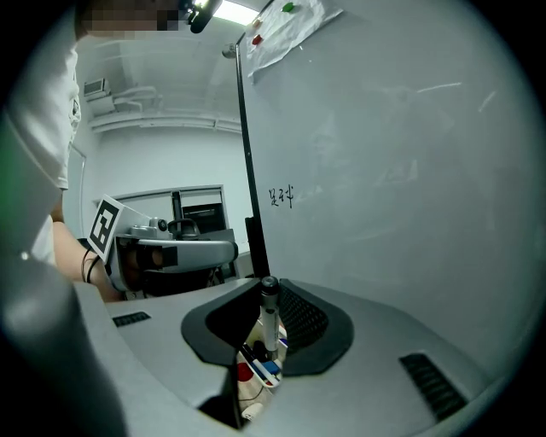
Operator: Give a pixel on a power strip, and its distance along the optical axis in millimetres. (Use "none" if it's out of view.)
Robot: none
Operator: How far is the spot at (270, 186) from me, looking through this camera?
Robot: Roughly 190 mm
